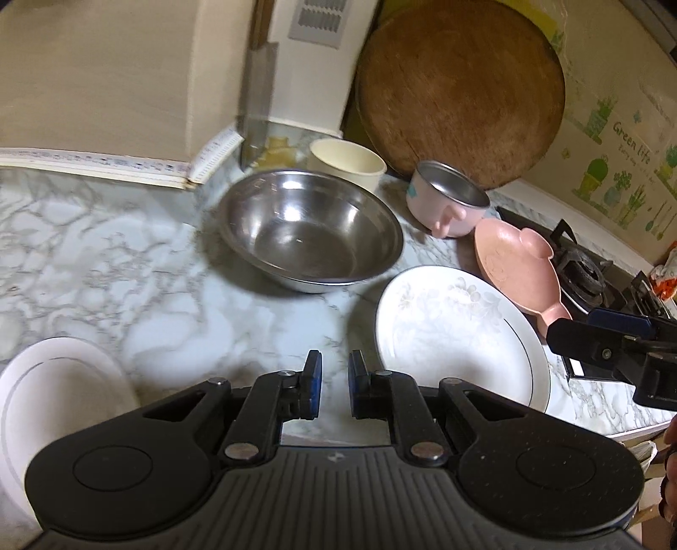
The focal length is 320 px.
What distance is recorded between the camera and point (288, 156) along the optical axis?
0.461m

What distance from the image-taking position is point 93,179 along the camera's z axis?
0.931ft

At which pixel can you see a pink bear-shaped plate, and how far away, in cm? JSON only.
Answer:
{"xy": [516, 262], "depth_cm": 45.2}

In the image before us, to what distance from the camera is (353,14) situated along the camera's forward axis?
344 millimetres

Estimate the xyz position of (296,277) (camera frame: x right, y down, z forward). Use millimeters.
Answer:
(-30, -4, 251)

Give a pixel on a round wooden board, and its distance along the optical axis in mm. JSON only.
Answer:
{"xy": [461, 89], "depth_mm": 408}

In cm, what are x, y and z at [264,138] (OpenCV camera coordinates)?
(-11.3, -23.2, 46.7)

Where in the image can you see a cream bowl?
(347, 163)

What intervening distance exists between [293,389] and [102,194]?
0.364m

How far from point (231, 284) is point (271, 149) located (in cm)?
26.0

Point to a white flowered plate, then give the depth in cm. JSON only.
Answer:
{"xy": [457, 334], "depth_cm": 30.5}

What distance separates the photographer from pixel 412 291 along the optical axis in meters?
0.315

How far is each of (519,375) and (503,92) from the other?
1.420ft

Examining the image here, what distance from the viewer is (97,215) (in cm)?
30.7

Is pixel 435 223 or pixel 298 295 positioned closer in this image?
pixel 298 295

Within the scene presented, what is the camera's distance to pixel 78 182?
28.6 cm

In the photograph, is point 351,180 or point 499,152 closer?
point 351,180

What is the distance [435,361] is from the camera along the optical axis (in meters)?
0.276

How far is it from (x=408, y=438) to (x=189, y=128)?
0.317 metres

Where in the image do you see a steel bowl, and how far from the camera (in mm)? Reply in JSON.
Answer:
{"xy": [311, 231], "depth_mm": 376}

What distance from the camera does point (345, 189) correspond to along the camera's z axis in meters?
0.374

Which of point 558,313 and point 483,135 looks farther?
point 483,135
